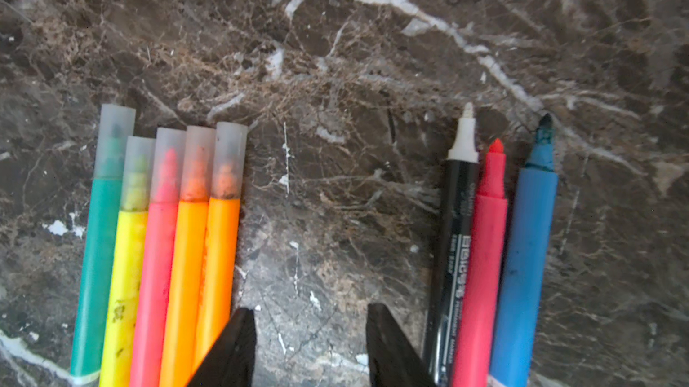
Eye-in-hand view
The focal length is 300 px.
[request] How much reach is still needed along the approach axis to get level with the blue pen located at 537,178? Use centimeters. Leave out the unit.
[reply] 5.7
[request] Going by the picture from the wrist, should the gripper shift up or shift down to point at the blue pen located at 537,178?
[reply] up
[request] from the fingertips, is the orange pen located at 223,221 under 3 centimetres away
Write 1 for yes and 0 for no.
[reply] 0
